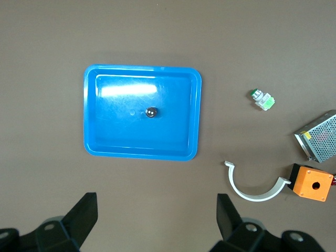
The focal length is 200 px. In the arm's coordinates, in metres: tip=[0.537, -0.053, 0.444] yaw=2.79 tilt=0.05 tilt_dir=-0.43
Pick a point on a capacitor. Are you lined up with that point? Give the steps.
Capacitor: at (151, 111)
Going straight down, the gripper lands at: (173, 136)
Error right in the image ~ -0.059 m
Error up in the image ~ 0.075 m
Image right, in the arm's axes = (cos(yaw), sin(yaw)) = (cos(2.79), sin(2.79)) = (-0.939, 0.344)
Image up, in the arm's axes = (-sin(yaw), cos(yaw)) = (-0.344, -0.939)
Move = error right * image right + error up * image up = -0.059 * (-0.939, 0.344) + 0.075 * (-0.344, -0.939) = (0.030, -0.091) m
New position = tip + move = (0.537, -0.053) + (0.030, -0.091) = (0.567, -0.144) m
Length of the move = sqrt(0.030**2 + (-0.091)**2) = 0.096 m
Lined up (within 0.02 m)? 0.096 >= 0.02, so no
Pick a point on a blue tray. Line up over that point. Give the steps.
Blue tray: at (194, 116)
Going straight down, the gripper lands at: (173, 136)
Error right in the image ~ 0.060 m
Error up in the image ~ 0.059 m
Image right, in the arm's axes = (cos(yaw), sin(yaw)) = (cos(2.79), sin(2.79)) = (-0.939, 0.344)
Image up, in the arm's axes = (-sin(yaw), cos(yaw)) = (-0.344, -0.939)
Move = error right * image right + error up * image up = 0.060 * (-0.939, 0.344) + 0.059 * (-0.344, -0.939) = (-0.077, -0.035) m
New position = tip + move = (0.537, -0.053) + (-0.077, -0.035) = (0.460, -0.088) m
Length of the move = sqrt((-0.077)**2 + (-0.035)**2) = 0.085 m
Lined up already (within 0.02 m)? 0.085 >= 0.02, so no
